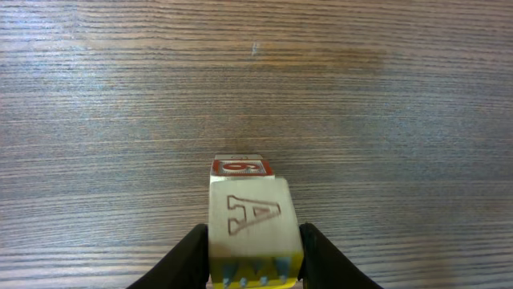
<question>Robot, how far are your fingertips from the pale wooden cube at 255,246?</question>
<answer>1.5 centimeters away.</answer>
